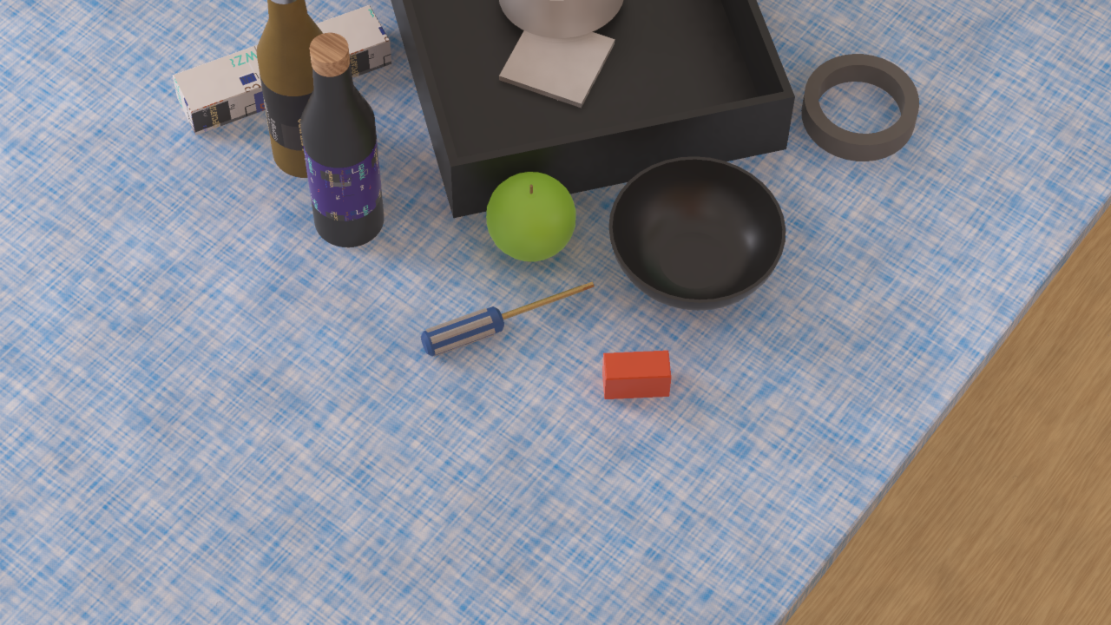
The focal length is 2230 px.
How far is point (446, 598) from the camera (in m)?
1.723
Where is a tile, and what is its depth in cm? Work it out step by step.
Position in the image: (557, 65)
Edges: (516, 45), (598, 73)
Apparent size = √((598 - 516)² + (73 - 45)²) = 87 px
Real size ≈ 7.9 cm
Depth = focal length · real size / apparent size = 2230 · 7.9 / 87 = 202.5 cm
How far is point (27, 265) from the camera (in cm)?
188.3
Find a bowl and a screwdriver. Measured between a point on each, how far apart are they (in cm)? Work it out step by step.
Bowl: pixel (697, 233), depth ≈ 190.4 cm
Screwdriver: pixel (480, 325), depth ≈ 183.0 cm
Offset across the image ≈ 19.9 cm
Depth offset = 190.4 - 183.0 = 7.4 cm
Distance = √(offset across the image² + depth offset²) = √(19.9² + 7.4²) = 21.2 cm
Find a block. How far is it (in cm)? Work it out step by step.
Position in the image: (636, 374)
Edges: (602, 376), (670, 373)
Apparent size = √((670 - 602)² + (376 - 373)²) = 68 px
Real size ≈ 5.5 cm
Depth = focal length · real size / apparent size = 2230 · 5.5 / 68 = 180.4 cm
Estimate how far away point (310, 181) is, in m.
1.843
